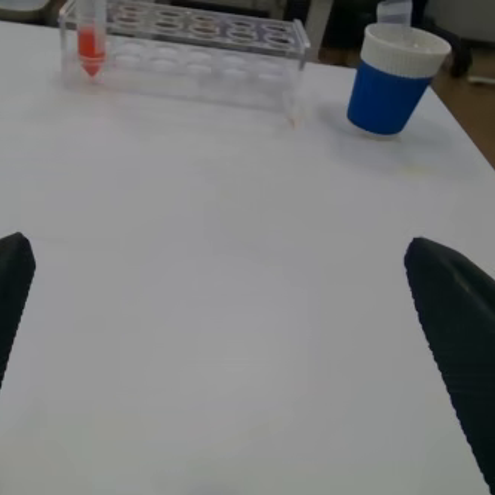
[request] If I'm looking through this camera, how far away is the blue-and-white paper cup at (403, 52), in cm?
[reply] Close to 42.0 cm.
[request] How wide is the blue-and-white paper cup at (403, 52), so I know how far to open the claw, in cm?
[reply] Maybe 6.3 cm.
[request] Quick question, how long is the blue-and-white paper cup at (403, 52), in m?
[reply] That's around 0.099 m.
